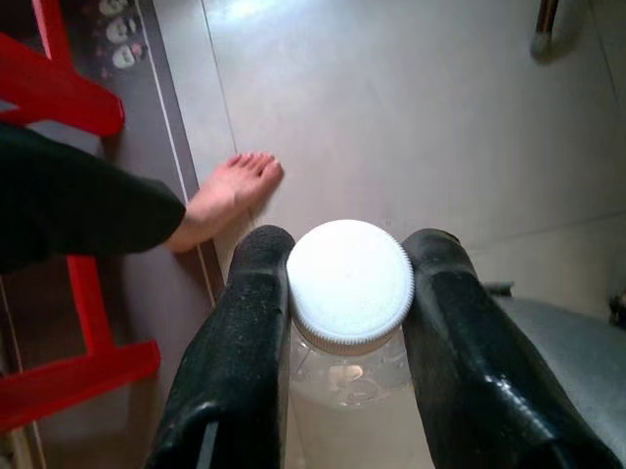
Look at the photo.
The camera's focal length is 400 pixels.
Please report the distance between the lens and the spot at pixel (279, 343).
6.3 cm.

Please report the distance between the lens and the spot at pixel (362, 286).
8.2 cm.

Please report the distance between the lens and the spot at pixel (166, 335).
71.5 cm.

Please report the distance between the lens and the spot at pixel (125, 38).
72.9 cm.

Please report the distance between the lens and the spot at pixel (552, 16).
57.5 cm.

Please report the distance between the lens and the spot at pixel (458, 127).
62.5 cm.

